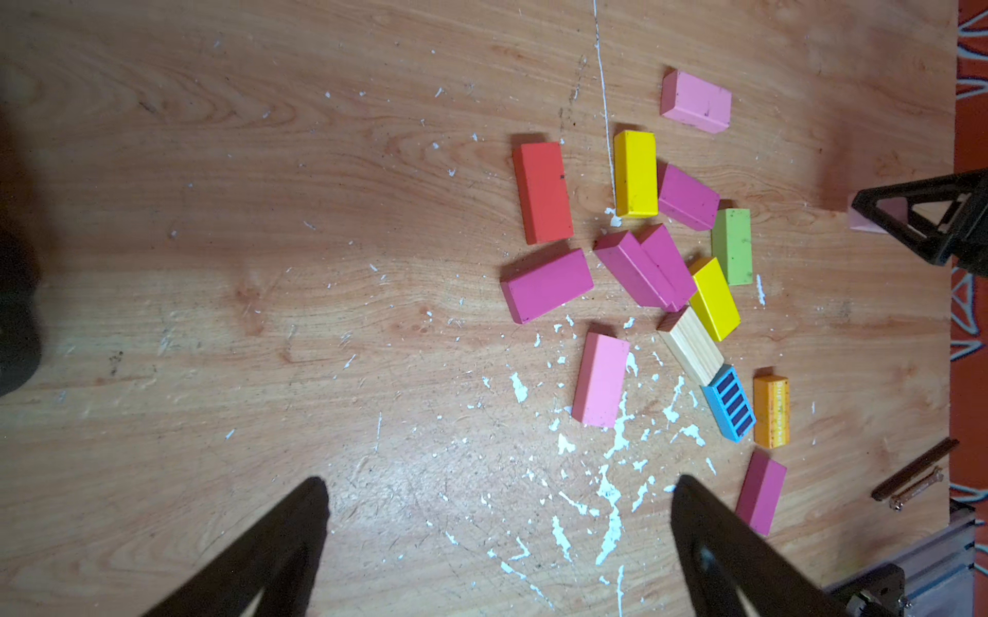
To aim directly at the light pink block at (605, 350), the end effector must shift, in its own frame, down.
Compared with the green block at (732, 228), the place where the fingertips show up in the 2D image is lower.
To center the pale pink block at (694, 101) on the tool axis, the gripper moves 153 mm right and 95 mm up.
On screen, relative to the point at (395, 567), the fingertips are higher.
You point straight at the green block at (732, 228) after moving 194 mm right and 7 mm up.
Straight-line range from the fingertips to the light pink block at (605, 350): 167 mm.
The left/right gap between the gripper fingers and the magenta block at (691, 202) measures 151 mm right.
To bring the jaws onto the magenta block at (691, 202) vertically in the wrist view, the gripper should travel 29 mm up.
